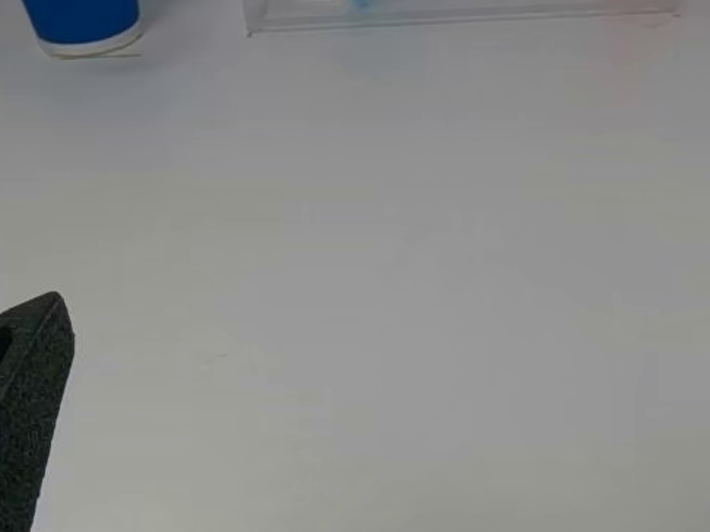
[INFO] larger camera distance the spot at (193, 166) or the spot at (617, 423): the spot at (193, 166)
[INFO] larger camera distance the spot at (150, 328) or the spot at (287, 513): the spot at (150, 328)
[INFO] distance between the spot at (617, 423) and the spot at (375, 408): 8 cm
[INFO] the spot at (375, 408) depth from viewpoint: 30 cm
